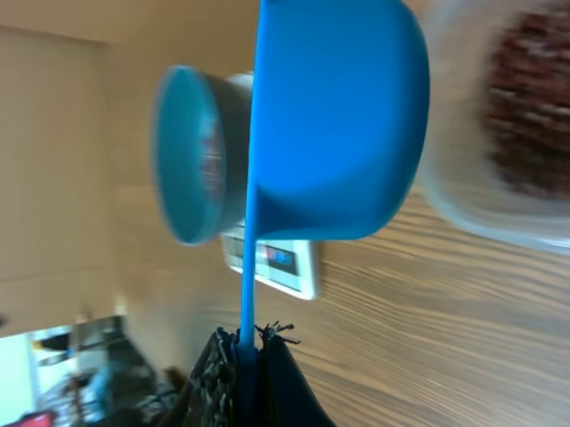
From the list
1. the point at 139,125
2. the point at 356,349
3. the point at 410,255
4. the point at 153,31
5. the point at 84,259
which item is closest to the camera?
the point at 410,255

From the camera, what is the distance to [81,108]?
0.995m

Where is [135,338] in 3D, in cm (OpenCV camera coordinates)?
(-39.8, 33.4, 100.0)

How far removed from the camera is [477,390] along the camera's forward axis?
0.257 meters

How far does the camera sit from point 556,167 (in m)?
0.209

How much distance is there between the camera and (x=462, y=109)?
0.249 meters

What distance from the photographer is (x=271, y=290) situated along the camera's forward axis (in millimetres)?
446

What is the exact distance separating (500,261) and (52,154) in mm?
1053

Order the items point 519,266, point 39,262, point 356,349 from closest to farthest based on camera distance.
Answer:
point 519,266 → point 356,349 → point 39,262

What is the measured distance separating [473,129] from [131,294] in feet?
3.130

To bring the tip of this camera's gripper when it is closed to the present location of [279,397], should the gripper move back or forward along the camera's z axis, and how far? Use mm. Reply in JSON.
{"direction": "back", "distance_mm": 33}

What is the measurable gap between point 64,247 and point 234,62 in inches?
32.01

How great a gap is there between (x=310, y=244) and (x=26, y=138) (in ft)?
2.986

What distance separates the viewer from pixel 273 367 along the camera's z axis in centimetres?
7.3

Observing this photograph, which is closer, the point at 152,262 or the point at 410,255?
the point at 410,255

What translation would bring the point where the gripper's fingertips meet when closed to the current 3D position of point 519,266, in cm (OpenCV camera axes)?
(14.2, -0.4, 13.6)

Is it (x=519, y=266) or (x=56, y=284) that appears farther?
(x=56, y=284)

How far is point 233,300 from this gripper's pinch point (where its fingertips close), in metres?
0.443

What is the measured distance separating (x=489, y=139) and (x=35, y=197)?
1053 mm

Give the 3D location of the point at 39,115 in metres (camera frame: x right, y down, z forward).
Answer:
(-0.627, -0.250, 0.936)

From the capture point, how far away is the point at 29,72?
90.4cm

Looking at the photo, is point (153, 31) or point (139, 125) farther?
point (139, 125)

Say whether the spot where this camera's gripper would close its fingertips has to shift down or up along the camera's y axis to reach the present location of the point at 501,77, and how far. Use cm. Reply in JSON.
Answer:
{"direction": "up", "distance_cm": 11.2}

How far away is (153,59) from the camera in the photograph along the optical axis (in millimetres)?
709

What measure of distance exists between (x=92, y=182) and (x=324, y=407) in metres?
0.916

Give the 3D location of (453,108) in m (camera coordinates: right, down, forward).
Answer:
(0.107, -0.067, 0.254)

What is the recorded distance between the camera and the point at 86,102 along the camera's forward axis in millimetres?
1001
